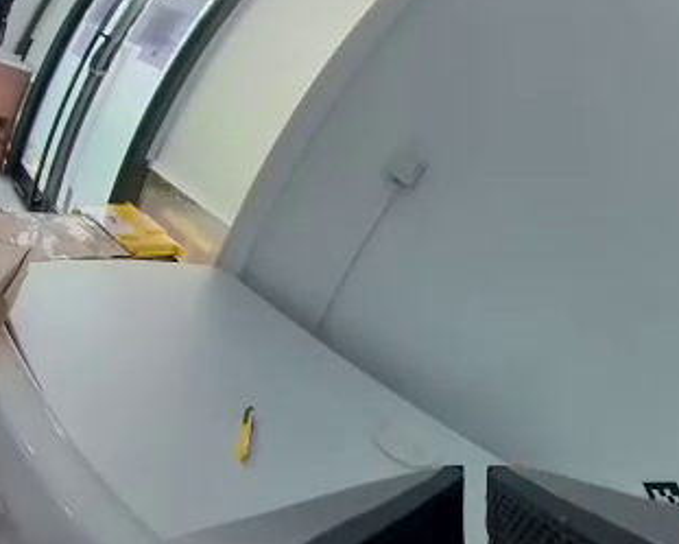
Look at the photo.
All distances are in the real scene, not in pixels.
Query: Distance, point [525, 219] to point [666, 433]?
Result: They're about 81.4 cm apart.
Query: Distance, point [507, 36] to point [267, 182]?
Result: They're about 79.0 cm apart.
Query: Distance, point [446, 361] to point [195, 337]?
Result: They're about 59.7 cm apart.
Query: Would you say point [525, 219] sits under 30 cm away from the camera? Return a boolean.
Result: False
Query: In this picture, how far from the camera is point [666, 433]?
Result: It's roughly 57.0 cm from the lens.
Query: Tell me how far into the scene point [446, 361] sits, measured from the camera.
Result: 82.9 cm, roughly.
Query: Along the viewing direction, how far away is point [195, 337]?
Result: Looks like 65.8 cm.
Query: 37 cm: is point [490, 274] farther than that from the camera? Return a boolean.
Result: True
